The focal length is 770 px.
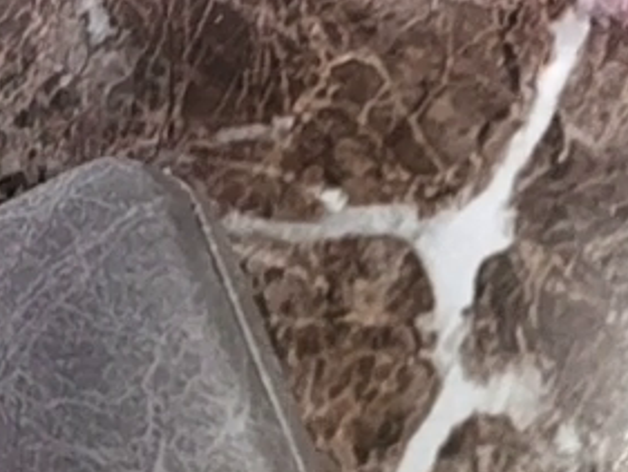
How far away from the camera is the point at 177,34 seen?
139 mm

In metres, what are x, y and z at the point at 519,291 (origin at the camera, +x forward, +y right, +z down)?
(0.125, 0.034, 0.009)

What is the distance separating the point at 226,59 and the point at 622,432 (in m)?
0.10

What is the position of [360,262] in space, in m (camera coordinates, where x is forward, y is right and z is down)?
(0.130, 0.008, 0.005)

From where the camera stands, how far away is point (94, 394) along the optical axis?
0.11 metres

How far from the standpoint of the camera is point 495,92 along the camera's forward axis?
12.9 centimetres

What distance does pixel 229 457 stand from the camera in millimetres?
103

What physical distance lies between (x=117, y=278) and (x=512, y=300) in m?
0.06

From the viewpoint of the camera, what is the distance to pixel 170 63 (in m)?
0.14

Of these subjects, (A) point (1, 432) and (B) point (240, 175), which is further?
(B) point (240, 175)

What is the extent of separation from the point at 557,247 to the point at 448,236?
0.062 feet

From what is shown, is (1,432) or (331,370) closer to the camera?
(1,432)

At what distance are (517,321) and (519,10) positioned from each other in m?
0.06

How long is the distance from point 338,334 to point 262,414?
0.03 metres

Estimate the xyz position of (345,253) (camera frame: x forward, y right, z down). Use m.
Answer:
(0.130, 0.005, 0.003)

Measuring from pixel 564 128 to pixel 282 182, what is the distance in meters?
0.05

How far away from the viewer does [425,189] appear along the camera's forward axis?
5.09 inches

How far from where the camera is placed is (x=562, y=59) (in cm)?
12.8

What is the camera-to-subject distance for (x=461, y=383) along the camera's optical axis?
0.12m

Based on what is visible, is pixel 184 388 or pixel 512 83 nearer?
pixel 184 388

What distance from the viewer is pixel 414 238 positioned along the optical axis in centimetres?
12.9
